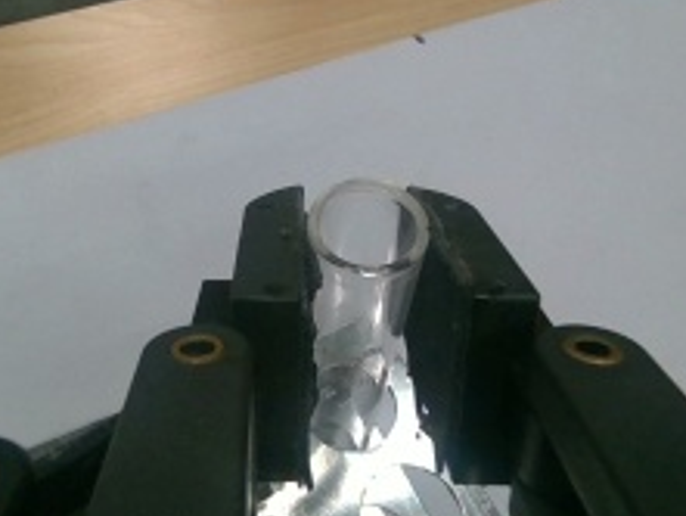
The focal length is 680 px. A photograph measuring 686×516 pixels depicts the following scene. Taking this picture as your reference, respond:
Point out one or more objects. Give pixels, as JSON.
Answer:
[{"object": "clear test tube", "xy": [367, 271]}]

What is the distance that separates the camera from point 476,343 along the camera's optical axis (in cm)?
8.1

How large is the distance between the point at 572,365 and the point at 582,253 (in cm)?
19.6

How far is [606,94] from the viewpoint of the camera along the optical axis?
312 millimetres

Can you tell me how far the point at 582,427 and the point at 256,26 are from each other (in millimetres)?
308

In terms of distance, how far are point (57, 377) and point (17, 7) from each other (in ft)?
4.511

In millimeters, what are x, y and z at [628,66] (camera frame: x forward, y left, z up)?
(326, -134, 90)

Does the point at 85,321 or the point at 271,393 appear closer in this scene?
the point at 271,393

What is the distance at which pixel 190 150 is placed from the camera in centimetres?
25.6

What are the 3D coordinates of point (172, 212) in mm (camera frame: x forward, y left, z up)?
(238, 62, 16)

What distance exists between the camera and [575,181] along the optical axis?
10.95 inches

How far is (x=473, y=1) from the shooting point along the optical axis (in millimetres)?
373

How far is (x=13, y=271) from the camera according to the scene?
21.4 cm

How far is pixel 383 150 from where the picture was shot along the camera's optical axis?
27.1 cm

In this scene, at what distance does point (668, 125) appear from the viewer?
30.6 cm

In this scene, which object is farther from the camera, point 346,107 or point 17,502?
point 346,107

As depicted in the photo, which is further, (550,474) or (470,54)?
(470,54)

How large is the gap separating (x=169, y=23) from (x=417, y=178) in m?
0.156
